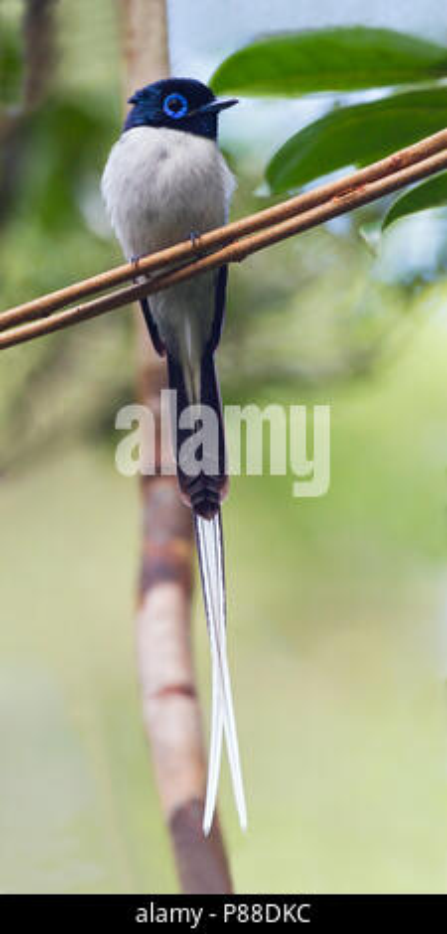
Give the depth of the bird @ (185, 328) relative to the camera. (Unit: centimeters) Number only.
71.8
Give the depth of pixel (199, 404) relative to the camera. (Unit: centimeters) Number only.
68.4
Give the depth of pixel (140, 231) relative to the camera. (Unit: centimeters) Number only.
71.8
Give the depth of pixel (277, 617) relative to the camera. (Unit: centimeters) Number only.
103.6
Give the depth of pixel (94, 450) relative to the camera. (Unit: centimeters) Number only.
100.3
